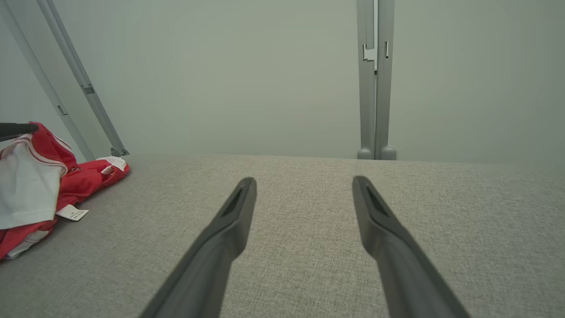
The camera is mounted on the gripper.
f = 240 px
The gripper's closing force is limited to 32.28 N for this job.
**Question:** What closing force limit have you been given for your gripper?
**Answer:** My gripper's closing force is limited to 32.28 N.

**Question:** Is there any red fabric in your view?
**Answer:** Yes, there is some red fabric at the left side of the view.

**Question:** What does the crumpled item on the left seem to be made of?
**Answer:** Cloth or fabric

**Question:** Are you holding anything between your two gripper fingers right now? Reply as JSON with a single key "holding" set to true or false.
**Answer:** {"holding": false}

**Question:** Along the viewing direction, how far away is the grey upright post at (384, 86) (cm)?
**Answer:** About 54.3cm.

